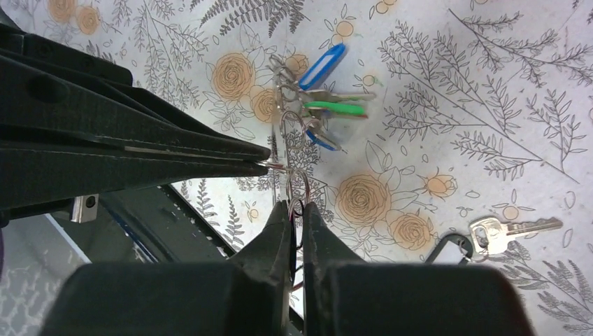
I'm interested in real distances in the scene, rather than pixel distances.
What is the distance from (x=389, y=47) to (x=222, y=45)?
0.453 feet

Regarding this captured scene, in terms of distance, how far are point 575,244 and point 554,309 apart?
4.5 centimetres

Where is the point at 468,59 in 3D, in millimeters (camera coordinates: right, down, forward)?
(114, -76, 202)

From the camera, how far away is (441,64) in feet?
0.68

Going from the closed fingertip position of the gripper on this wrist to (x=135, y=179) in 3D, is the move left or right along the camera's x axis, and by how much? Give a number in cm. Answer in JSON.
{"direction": "left", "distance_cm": 5.7}

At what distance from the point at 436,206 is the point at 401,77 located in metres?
0.10

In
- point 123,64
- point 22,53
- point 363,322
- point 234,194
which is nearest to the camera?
point 363,322

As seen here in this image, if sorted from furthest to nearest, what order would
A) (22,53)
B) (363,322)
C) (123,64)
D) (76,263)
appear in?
1. (76,263)
2. (123,64)
3. (22,53)
4. (363,322)

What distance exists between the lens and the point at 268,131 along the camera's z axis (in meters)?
0.25

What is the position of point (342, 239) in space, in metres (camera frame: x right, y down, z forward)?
(0.033, 0.053, 0.236)

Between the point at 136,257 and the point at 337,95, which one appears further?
the point at 136,257

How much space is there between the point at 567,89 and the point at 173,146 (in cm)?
23.1

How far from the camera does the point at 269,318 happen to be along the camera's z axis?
0.06 m

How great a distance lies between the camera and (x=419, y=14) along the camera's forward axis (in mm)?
209

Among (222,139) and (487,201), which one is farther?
(487,201)

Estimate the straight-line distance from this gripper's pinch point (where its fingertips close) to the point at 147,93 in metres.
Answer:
0.09

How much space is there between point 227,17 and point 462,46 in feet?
0.60

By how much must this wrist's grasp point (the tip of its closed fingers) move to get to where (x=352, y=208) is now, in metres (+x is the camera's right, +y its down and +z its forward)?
(0.042, 0.010, 0.083)

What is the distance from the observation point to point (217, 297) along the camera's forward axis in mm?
32

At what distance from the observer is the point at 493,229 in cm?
20.4

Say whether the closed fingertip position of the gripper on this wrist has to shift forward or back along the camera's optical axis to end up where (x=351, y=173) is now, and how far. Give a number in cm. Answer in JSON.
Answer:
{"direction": "forward", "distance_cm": 8.1}

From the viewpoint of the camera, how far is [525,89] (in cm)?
19.3

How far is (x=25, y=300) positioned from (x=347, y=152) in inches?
16.25

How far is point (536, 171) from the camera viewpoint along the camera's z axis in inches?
7.67

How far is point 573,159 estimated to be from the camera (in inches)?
7.41

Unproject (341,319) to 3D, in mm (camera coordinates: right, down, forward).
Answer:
(4, 15, 31)

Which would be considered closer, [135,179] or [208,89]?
[135,179]
